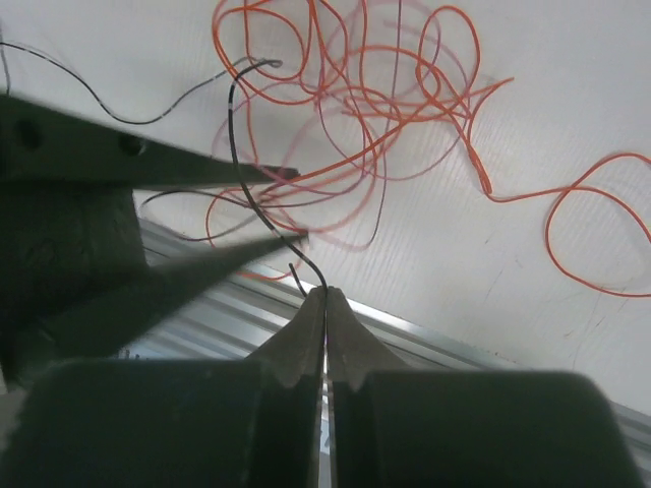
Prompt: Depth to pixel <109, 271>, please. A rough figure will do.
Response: 13 cm

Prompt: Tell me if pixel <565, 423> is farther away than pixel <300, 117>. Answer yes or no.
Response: no

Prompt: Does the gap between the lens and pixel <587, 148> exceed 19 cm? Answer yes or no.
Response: yes

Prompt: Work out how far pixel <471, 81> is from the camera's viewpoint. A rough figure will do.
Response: 28 cm

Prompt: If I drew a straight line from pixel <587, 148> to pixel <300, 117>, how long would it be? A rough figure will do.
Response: 21 cm

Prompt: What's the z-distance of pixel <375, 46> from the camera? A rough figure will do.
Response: 28 cm

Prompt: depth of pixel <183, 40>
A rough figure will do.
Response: 30 cm

